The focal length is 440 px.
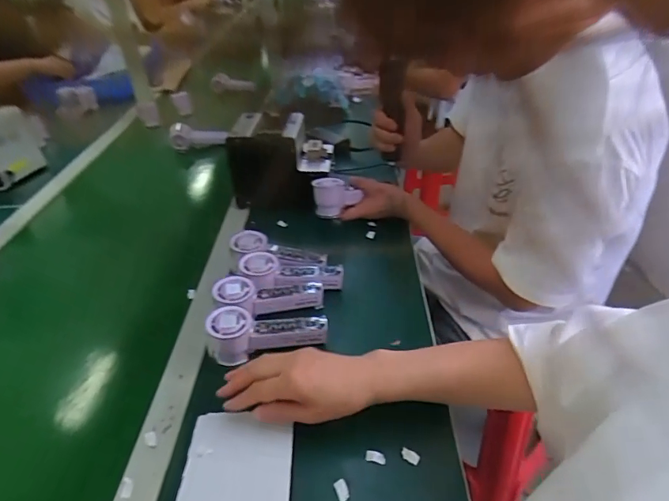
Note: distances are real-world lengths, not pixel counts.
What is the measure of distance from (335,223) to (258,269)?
8.61 inches

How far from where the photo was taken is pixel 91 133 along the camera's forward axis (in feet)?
5.018

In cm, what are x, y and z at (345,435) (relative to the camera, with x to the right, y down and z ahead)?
(1.2, 19.3, 46.1)

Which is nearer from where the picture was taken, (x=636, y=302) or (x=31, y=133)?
(x=636, y=302)

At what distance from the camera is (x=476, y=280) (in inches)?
30.84

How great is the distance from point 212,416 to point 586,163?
21.22 inches

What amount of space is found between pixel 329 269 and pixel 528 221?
0.285 m

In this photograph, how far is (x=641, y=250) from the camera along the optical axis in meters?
0.811

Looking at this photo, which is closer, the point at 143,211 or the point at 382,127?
the point at 382,127

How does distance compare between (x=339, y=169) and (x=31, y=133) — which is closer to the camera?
(x=339, y=169)

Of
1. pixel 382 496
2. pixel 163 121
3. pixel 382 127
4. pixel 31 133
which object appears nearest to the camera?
pixel 382 496

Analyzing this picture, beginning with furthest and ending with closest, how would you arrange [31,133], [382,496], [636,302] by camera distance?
[31,133], [636,302], [382,496]

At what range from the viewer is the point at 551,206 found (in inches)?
23.28

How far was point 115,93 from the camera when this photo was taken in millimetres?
1559

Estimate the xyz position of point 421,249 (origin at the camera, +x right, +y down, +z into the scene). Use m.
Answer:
(0.186, -0.003, 0.955)

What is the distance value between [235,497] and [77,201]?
112.0cm

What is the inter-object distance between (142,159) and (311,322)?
32.88 inches

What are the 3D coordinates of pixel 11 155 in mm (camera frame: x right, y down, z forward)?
(-739, -218, 1015)

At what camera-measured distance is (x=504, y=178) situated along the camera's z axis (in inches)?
25.27

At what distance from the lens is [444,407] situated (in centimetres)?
48.2

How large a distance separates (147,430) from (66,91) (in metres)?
1.292

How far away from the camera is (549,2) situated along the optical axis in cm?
47.8

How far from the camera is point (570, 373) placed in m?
0.376
